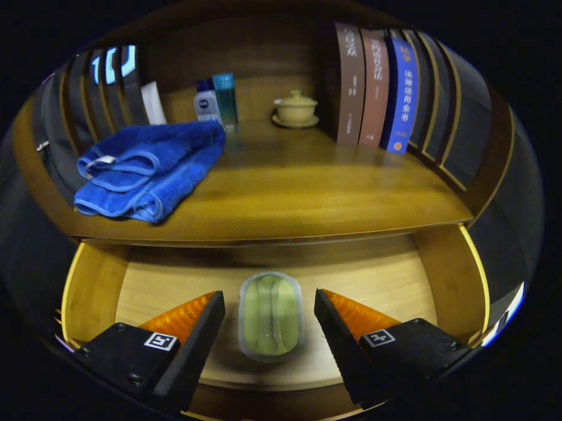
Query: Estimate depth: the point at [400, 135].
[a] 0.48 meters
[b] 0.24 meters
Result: b
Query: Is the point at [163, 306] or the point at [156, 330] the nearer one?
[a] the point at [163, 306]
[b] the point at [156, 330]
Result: b
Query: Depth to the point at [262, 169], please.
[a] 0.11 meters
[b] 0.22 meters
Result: b
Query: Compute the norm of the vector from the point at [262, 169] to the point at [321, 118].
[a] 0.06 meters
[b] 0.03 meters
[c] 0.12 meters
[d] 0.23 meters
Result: d
